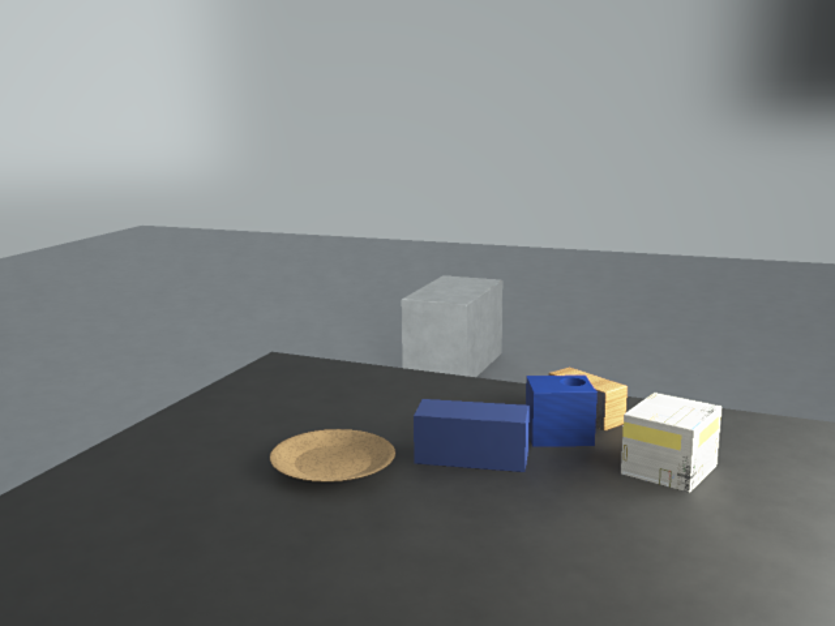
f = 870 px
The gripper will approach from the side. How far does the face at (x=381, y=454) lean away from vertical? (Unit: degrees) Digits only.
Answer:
67
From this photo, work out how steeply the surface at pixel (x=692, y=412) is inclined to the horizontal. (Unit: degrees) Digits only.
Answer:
0
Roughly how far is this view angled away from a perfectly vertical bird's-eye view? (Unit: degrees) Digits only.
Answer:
75
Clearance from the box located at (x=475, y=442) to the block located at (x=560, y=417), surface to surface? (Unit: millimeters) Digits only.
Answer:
20
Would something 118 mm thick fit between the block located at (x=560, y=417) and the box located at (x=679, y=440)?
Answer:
no
